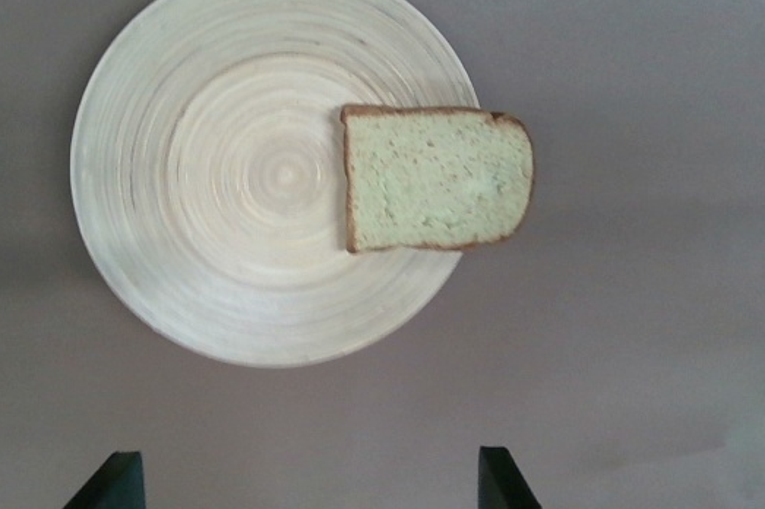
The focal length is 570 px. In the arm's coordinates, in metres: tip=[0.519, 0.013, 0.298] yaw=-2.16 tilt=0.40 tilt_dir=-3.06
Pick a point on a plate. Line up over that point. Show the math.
Plate: pixel (209, 173)
Where the gripper would land: (233, 180)
Error right in the image ≈ -0.017 m
Error up in the image ≈ 0.008 m
Image right, in the arm's axes = (cos(yaw), sin(yaw)) = (cos(-2.16), sin(-2.16)) = (-0.556, -0.831)
Image up, in the arm's axes = (-sin(yaw), cos(yaw)) = (0.831, -0.556)
Move = error right × image right + error up × image up = -0.017 × (-0.556, -0.831) + 0.008 × (0.831, -0.556) = (0.016, 0.010) m
Target = tip + move = (0.519, 0.013) + (0.016, 0.010) = (0.535, 0.023) m
Length of the move = √(0.016² + 0.010²) = 0.019 m
Already lined up (within 0.02 m)? 0.019 < 0.02, so yes
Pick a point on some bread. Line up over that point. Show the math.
Bread: pixel (441, 177)
Where the gripper would land: (233, 180)
Error right in the image ≈ 0.151 m
Error up in the image ≈ 0.000 m
Image right, in the arm's axes = (cos(yaw), sin(yaw)) = (cos(-2.16), sin(-2.16)) = (-0.556, -0.831)
Image up, in the arm's axes = (-sin(yaw), cos(yaw)) = (0.831, -0.556)
Move = error right × image right + error up × image up = 0.151 × (-0.556, -0.831) + 0.000 × (0.831, -0.556) = (-0.084, -0.125) m
Target = tip + move = (0.519, 0.013) + (-0.084, -0.125) = (0.435, -0.112) m
Length of the move = √((-0.084)² + (-0.125)²) = 0.151 m
Already lined up (within 0.02 m)? 0.151 ≥ 0.02, so no
